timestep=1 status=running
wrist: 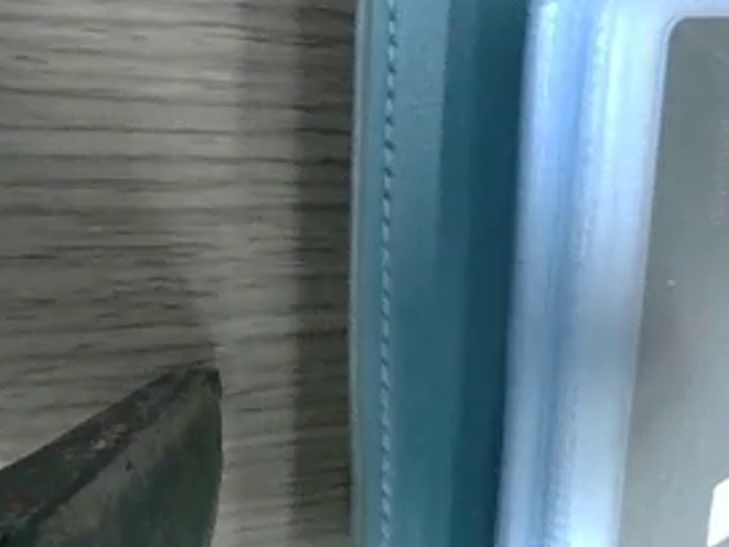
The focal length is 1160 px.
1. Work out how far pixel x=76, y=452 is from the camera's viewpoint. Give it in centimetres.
11.7
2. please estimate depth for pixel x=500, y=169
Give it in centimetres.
13.9
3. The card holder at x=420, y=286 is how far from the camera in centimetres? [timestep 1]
13.9
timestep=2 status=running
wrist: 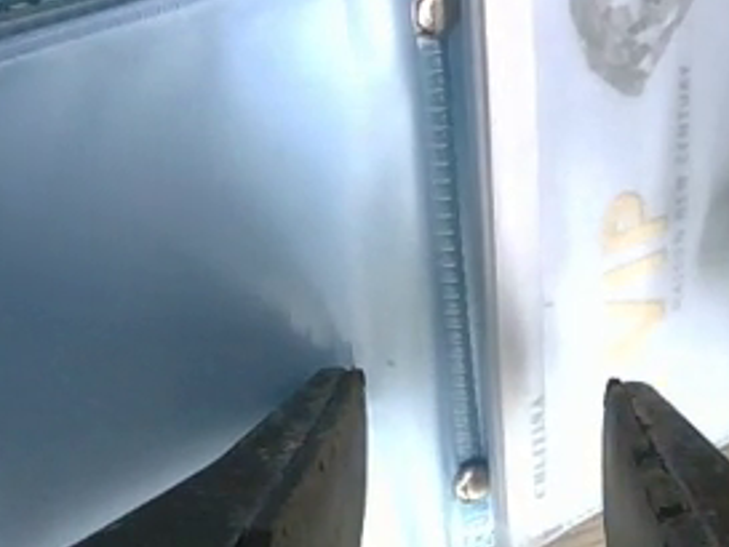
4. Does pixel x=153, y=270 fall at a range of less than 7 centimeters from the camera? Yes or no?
no
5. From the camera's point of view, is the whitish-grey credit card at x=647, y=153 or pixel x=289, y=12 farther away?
whitish-grey credit card at x=647, y=153
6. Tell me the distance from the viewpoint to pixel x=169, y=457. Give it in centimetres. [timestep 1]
12.8
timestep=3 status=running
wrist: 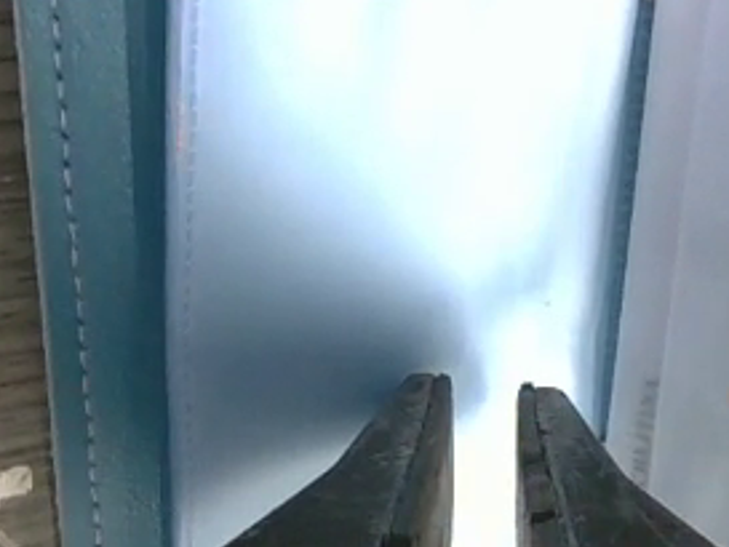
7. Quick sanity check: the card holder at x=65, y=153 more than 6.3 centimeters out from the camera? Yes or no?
yes
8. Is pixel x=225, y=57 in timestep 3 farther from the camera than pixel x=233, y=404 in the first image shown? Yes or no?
no
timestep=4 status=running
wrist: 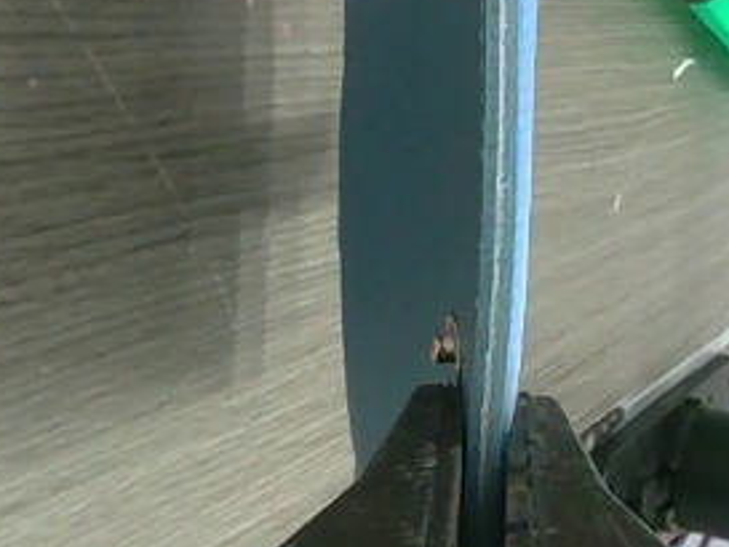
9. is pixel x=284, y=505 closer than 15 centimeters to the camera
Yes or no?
no
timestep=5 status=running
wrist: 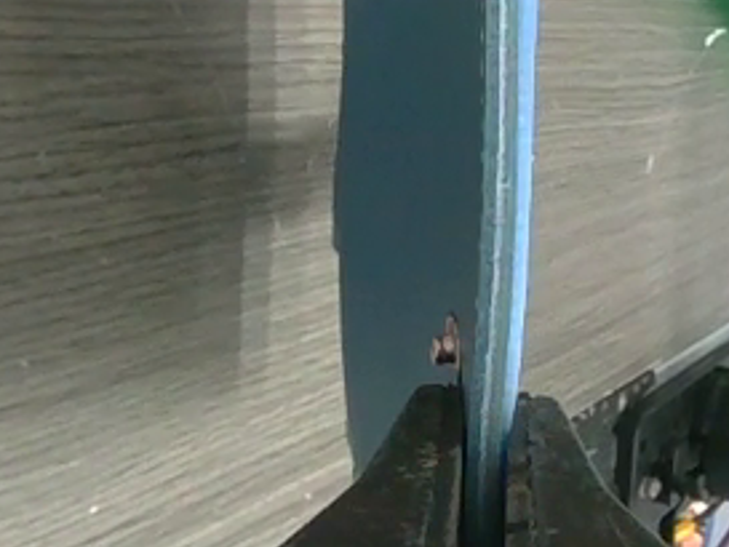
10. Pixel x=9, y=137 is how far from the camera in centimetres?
21.9
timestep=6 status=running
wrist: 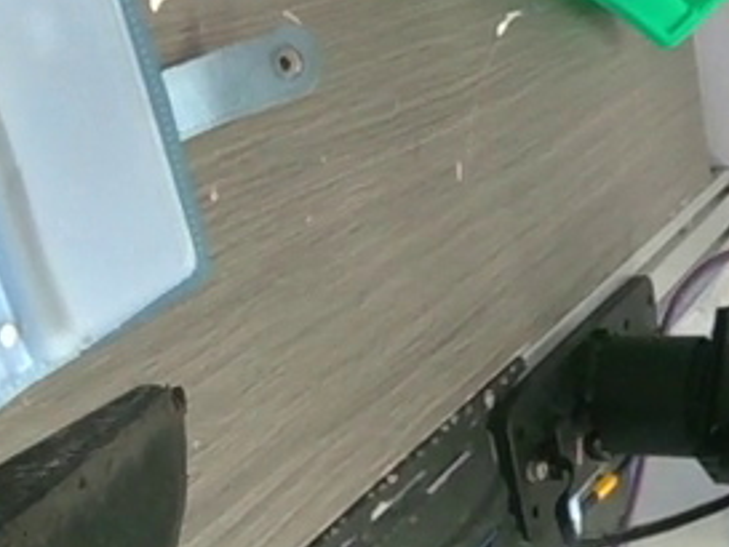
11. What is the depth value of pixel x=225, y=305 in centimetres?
37.7
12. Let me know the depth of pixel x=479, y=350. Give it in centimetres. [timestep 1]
14.5
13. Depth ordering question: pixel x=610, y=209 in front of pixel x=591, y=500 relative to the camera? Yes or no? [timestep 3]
no
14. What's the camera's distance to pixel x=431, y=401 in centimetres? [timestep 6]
48.3
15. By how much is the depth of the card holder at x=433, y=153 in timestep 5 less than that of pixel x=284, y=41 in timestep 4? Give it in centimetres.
14.2
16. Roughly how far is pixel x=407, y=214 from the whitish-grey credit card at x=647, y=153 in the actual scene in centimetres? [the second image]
3.7
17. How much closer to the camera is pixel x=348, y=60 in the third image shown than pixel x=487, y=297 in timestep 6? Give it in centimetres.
39.3
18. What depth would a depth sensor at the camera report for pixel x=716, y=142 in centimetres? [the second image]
16.4
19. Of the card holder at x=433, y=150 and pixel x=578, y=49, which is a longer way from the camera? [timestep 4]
pixel x=578, y=49
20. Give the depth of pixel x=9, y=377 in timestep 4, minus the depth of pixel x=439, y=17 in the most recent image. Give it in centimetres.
-26.5
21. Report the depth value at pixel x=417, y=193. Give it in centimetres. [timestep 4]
14.5
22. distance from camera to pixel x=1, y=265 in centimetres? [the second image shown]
12.2
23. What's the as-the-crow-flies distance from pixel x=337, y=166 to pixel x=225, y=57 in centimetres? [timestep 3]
1.9
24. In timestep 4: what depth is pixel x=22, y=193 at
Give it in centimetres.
22.2
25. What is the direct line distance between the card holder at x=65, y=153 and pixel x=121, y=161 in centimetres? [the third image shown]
0.6
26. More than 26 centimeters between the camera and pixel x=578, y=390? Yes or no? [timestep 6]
yes
